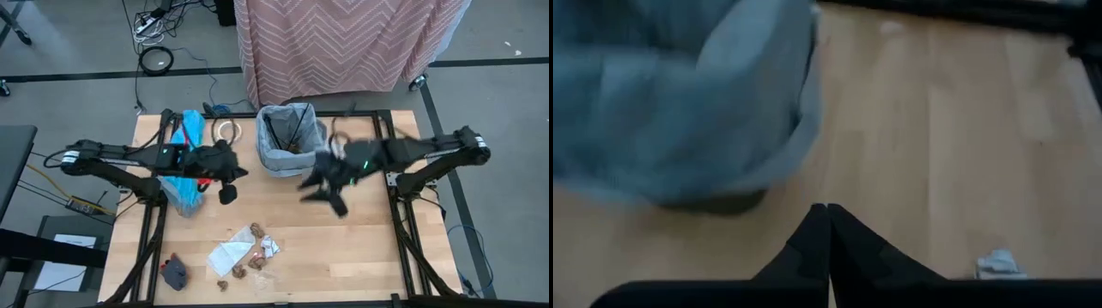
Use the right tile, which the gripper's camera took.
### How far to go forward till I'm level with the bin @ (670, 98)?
2.2 inches

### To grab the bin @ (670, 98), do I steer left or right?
left

